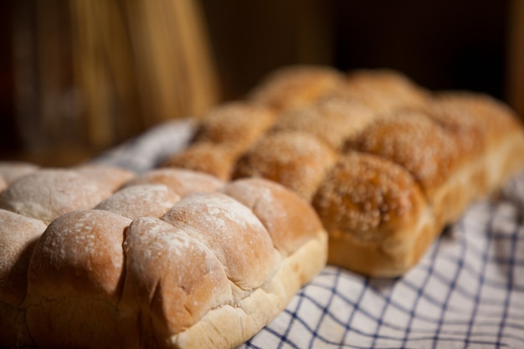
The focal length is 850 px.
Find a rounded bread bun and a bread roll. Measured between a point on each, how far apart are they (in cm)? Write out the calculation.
Rounded bread bun: at (170, 279), depth ~ 39.9 cm
Bread roll: at (373, 216), depth ~ 49.5 cm
Gap across the image ~ 11.1 cm
Depth gap = 49.5 - 39.9 = 9.6 cm
Distance = sqrt(gap across the image**2 + depth gap**2) = sqrt(11.1**2 + 9.6**2) = 14.7 cm
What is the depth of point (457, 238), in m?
0.56
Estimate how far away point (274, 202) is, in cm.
47.2
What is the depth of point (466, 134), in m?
0.59
